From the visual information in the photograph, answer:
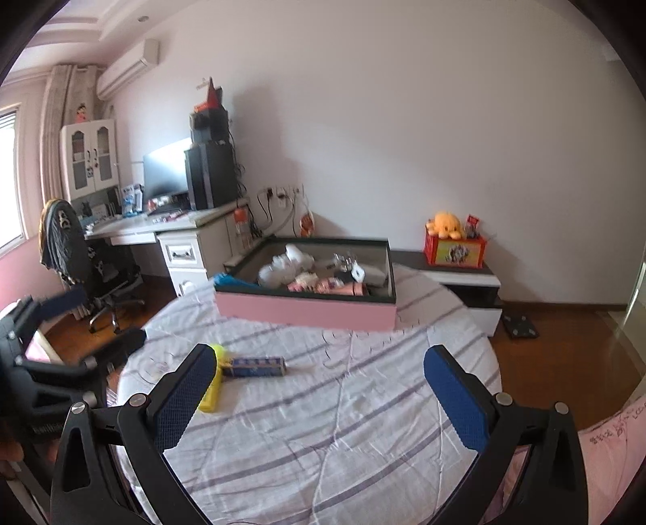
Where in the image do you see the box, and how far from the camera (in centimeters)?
[254,366], 27.1 centimeters

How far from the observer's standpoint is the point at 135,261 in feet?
6.794

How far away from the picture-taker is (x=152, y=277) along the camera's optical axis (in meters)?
2.110

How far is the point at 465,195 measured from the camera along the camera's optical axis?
3.924ft

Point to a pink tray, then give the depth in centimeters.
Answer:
[307, 309], 34.6 centimeters

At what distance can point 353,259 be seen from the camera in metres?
0.525

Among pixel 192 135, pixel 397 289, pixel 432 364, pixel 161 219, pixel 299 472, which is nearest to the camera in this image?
pixel 432 364

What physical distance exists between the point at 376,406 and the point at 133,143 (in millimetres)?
2466

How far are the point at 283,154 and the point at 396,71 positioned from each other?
840 mm

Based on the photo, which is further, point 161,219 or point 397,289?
point 161,219

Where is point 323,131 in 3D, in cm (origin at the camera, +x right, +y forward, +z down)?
(2.8, 122.8, -81.8)

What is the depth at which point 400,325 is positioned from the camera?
0.344 m

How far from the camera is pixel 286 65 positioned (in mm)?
1073

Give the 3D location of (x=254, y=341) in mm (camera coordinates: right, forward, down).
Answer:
(-90, 334, 90)

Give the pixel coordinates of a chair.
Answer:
(85, 267)

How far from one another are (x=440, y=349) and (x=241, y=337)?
29.7 centimetres

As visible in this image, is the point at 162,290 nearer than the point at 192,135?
No

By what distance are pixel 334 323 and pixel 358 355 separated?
6.4 centimetres

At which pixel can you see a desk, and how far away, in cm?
(162, 228), 109.3 cm

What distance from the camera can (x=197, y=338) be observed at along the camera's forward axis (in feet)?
1.105

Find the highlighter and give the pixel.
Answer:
(212, 394)

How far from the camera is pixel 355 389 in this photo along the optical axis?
0.251 meters
